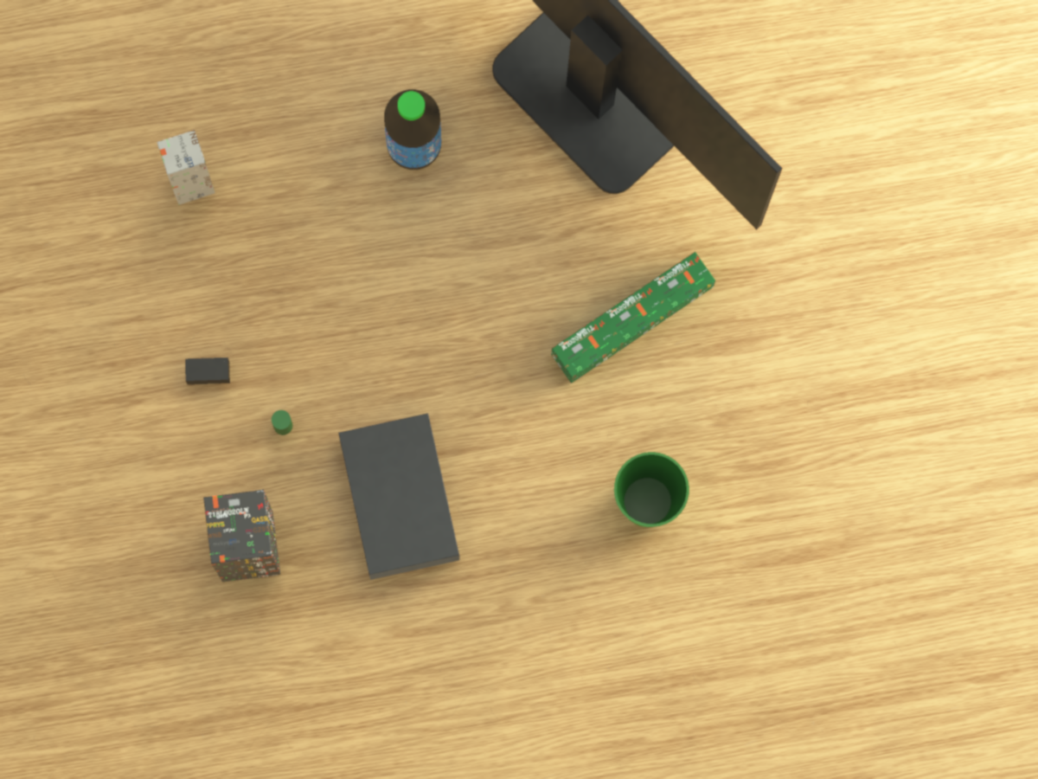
Estimate how far from the lens the monitor @ x=627, y=104 is. Report lengths in m. Answer in JSON.
Answer: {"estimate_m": 4.62}
What distance separates the point at x=617, y=324 from the camera (m)? Answer in JSON.
Answer: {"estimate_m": 4.54}
If you stretched a string from the box @ x=399, y=496 straight to the monitor @ x=627, y=104, how long would it be (m)? Answer in JSON.
Answer: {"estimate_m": 0.54}
Estimate the camera's range to the cup @ x=651, y=489. Report lengths in m. Answer in JSON.
Answer: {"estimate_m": 4.56}
What distance is the point at x=370, y=445 from the camera at (m)? Answer in JSON.
Answer: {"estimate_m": 4.51}
How far would I have to move to get from the cup @ x=651, y=489 to the point at x=370, y=445 in a straight line (m)? Answer in JSON.
Answer: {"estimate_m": 0.33}
